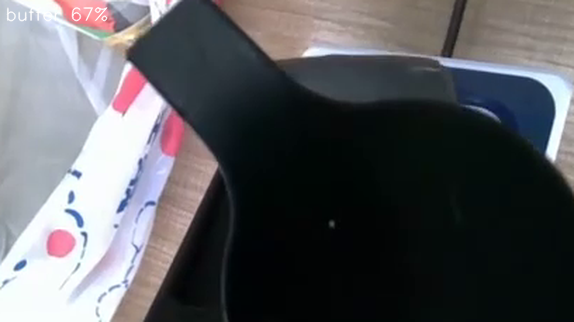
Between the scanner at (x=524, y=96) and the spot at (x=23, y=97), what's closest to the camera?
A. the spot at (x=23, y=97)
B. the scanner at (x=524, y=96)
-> B. the scanner at (x=524, y=96)
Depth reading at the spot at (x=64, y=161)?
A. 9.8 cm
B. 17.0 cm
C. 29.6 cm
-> C. 29.6 cm
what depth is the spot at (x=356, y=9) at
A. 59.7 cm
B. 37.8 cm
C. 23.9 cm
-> C. 23.9 cm
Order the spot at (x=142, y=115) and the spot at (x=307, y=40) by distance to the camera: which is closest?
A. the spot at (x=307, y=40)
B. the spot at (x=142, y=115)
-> B. the spot at (x=142, y=115)
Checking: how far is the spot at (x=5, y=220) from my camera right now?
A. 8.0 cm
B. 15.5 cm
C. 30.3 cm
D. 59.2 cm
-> C. 30.3 cm
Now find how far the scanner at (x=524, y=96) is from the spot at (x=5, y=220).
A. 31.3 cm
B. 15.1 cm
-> A. 31.3 cm
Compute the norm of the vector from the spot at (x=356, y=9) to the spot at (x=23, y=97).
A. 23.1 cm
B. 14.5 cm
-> A. 23.1 cm
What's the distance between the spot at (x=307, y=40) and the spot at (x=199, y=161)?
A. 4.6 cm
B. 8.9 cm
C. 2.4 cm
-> B. 8.9 cm
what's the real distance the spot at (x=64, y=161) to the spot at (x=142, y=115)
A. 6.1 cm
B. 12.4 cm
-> B. 12.4 cm
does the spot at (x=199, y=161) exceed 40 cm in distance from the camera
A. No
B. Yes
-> A. No
